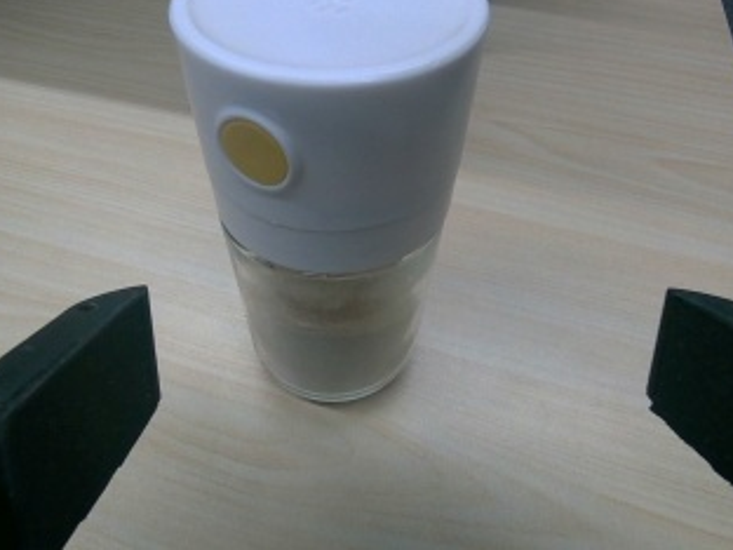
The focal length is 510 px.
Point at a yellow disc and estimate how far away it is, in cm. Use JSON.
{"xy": [257, 153], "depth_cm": 11.0}
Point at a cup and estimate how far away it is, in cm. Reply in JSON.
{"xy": [332, 69], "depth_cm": 9.8}
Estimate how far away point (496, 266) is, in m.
0.267
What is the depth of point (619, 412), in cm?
21.9
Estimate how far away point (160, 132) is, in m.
0.327
